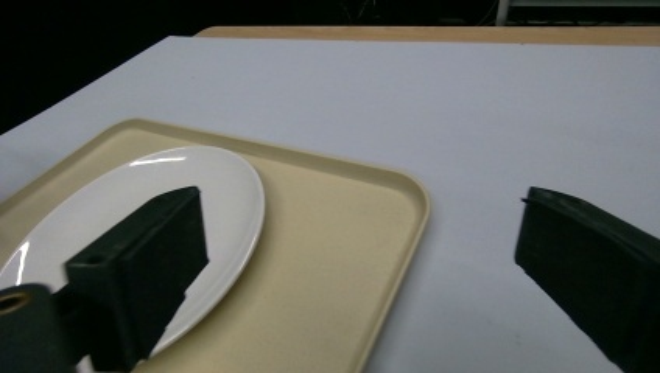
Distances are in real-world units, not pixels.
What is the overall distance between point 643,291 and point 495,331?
123 millimetres

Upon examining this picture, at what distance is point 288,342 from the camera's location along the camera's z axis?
186mm

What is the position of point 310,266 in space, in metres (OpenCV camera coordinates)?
(-0.012, 0.052, 0.218)

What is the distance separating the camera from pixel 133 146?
0.368m

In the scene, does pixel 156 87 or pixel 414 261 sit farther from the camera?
pixel 156 87

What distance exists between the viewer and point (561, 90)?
300 millimetres

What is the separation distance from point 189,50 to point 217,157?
329 millimetres

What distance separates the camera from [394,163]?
0.273 metres

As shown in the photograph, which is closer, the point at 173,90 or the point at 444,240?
the point at 444,240

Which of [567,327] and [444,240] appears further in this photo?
[444,240]

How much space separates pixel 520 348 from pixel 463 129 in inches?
7.09

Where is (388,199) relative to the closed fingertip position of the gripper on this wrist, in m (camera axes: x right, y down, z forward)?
(0.033, 0.003, 0.130)

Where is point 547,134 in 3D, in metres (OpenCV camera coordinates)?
(0.172, -0.041, 0.265)

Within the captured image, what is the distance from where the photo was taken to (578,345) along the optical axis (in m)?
0.157

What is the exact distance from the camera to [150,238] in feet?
0.219

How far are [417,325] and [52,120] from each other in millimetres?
538

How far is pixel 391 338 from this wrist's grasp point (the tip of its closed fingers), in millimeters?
101

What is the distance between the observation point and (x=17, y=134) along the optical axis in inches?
17.67

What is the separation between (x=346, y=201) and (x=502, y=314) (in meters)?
0.122

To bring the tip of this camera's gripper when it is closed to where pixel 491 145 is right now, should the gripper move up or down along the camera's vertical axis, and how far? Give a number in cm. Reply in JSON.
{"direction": "up", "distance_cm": 3.9}

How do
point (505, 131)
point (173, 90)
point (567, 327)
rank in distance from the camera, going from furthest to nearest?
1. point (173, 90)
2. point (505, 131)
3. point (567, 327)

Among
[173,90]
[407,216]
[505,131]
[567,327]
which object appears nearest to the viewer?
[567,327]

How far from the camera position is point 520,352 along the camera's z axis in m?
0.160

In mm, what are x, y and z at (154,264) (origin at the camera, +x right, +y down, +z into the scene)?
(-35, 16, 68)

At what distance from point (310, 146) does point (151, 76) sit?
1.095ft

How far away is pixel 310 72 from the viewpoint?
416mm

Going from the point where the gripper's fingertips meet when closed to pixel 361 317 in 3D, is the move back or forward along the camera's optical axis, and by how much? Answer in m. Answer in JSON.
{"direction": "forward", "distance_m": 0.075}
